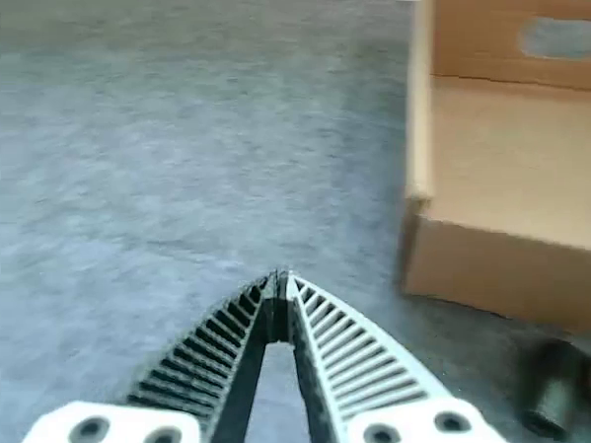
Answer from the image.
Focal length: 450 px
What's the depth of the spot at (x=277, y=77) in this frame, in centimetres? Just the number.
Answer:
32.4
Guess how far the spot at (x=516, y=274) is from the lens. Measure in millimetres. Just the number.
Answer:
176
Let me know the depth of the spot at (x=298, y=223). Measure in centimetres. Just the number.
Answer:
24.1
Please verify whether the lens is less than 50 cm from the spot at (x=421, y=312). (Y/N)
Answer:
Y
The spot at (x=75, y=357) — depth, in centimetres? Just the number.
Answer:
19.8
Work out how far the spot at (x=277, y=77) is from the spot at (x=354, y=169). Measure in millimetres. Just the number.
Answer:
105
